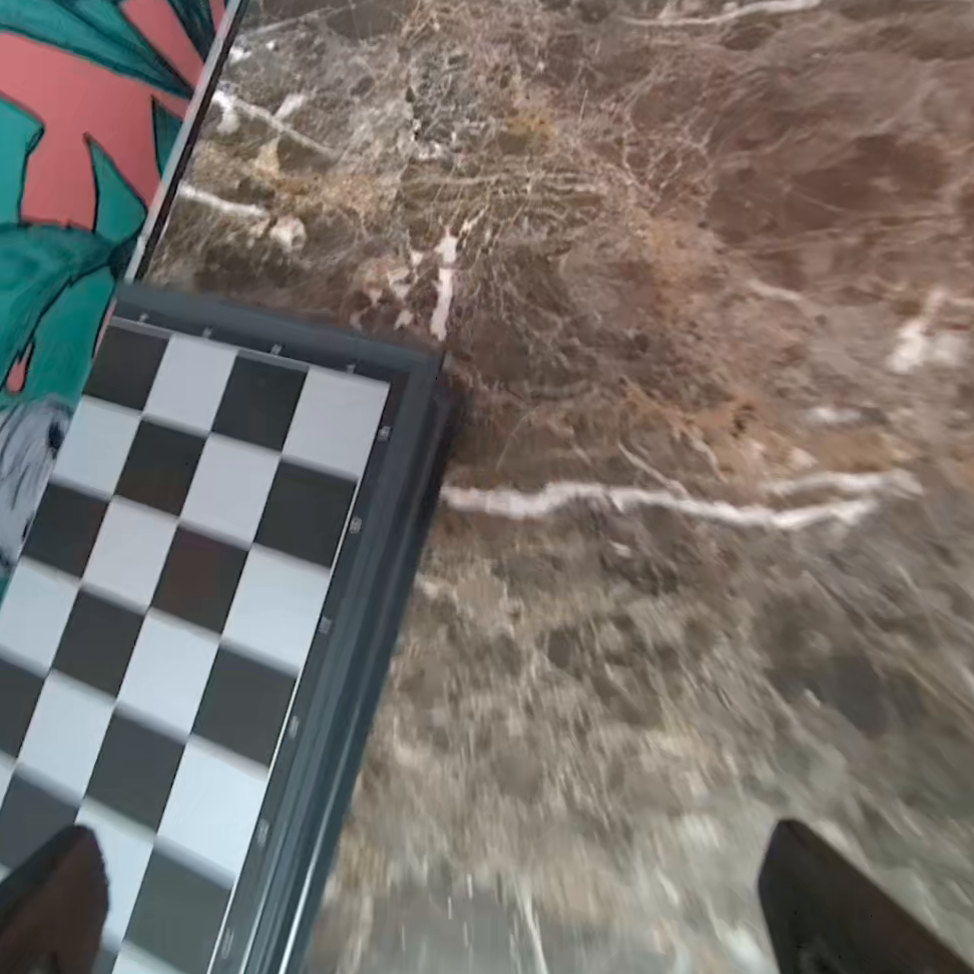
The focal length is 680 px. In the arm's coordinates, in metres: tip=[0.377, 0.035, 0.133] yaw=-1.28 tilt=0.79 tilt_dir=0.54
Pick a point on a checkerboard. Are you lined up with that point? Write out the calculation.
Checkerboard: pixel (186, 560)
Spot straight below the gripper: (518, 766)
Offset right in the image ≈ -0.094 m
Offset up in the image ≈ 0.056 m
Image right, in the arm's axes = (cos(yaw), sin(yaw)) = (cos(-1.28), sin(-1.28)) = (0.287, -0.958)
Image up, in the arm's axes = (-sin(yaw), cos(yaw)) = (0.958, 0.287)
Move = offset right × image right + offset up × image up = -0.094 × (0.287, -0.958) + 0.056 × (0.958, 0.287) = (0.027, 0.106) m
Goal = tip + move = (0.377, 0.035) + (0.027, 0.106) = (0.404, 0.141) m
Distance to move = √(0.027² + 0.106²) = 0.109 m
Lined up (within 0.02 m)? 0.109 ≥ 0.02, so no
